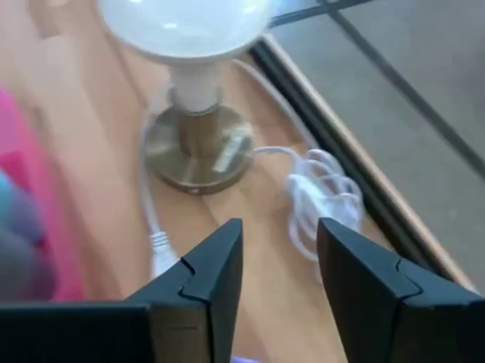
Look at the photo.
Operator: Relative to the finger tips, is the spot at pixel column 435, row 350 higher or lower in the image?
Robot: The spot at pixel column 435, row 350 is lower in the image.
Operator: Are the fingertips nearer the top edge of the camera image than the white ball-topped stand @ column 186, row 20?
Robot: No.
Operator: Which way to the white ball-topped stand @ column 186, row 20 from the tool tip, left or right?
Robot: Left, judging by the image.
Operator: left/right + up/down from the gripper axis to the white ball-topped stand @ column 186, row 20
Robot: Go 0.045 m to the left and 0.072 m up.
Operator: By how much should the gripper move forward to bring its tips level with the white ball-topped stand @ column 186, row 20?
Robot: 0.083 m or so.
